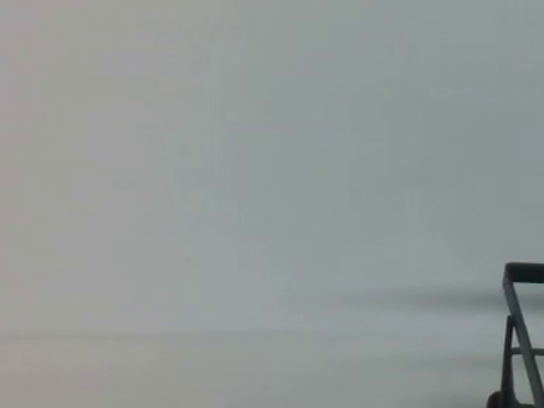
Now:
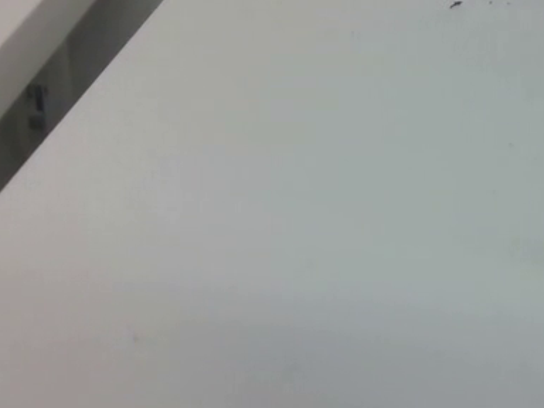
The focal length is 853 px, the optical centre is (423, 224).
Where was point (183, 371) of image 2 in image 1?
out of view
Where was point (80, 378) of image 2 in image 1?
out of view
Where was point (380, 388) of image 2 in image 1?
out of view
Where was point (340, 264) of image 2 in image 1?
out of view
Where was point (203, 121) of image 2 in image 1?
out of view
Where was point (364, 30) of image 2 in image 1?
out of view
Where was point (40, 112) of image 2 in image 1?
out of view
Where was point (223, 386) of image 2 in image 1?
out of view
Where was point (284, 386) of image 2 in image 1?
out of view
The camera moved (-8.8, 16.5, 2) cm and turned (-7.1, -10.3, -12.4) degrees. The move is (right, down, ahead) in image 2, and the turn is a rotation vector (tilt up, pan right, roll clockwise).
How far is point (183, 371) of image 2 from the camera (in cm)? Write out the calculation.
In image 1: out of view, so can't triangulate
Depth by eye: about 29.9 cm
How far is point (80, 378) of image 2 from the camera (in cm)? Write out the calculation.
In image 1: out of view, so can't triangulate
Depth by eye: about 29.1 cm
